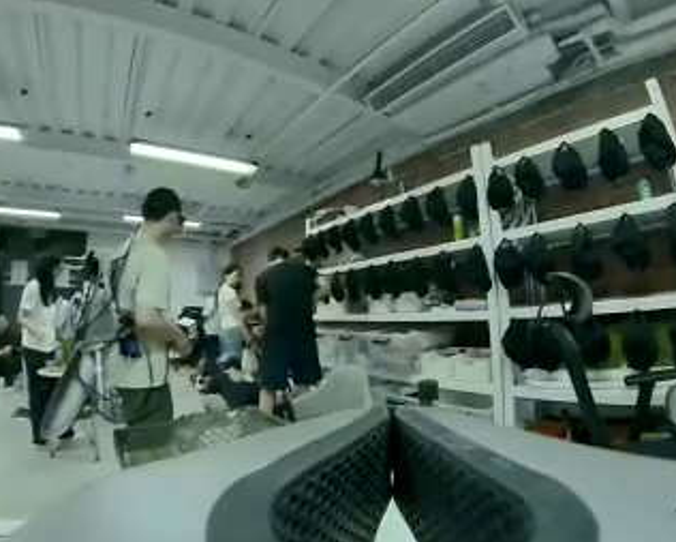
Q: Which is the far one, the point at (227, 1) or the point at (167, 125)?
A: point at (167, 125)
Q: Which is the far one, the point at (326, 305) or the point at (659, 318)?
A: point at (326, 305)
Q: Which is the far one, the point at (428, 200) or the point at (125, 99)?
A: point at (125, 99)
